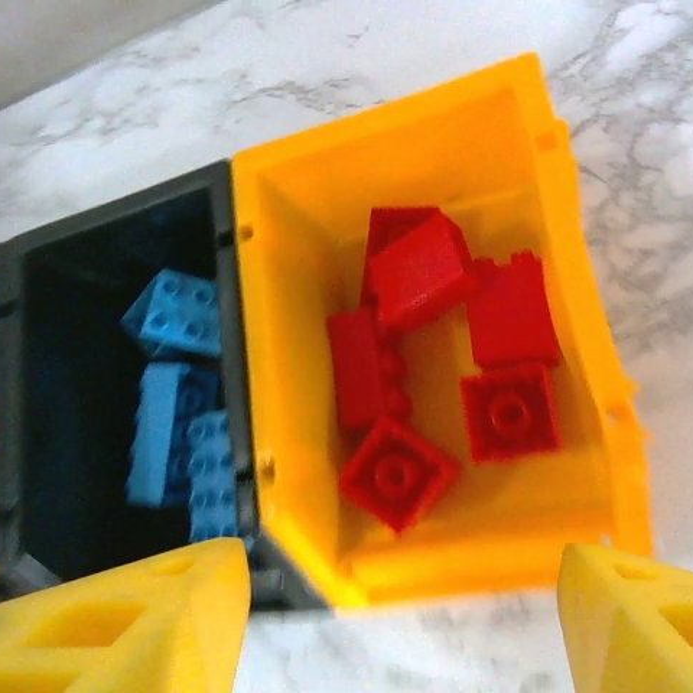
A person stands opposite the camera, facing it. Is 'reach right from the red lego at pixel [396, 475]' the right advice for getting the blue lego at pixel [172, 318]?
yes
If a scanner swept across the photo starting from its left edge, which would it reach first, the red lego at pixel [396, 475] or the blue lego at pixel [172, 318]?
the blue lego
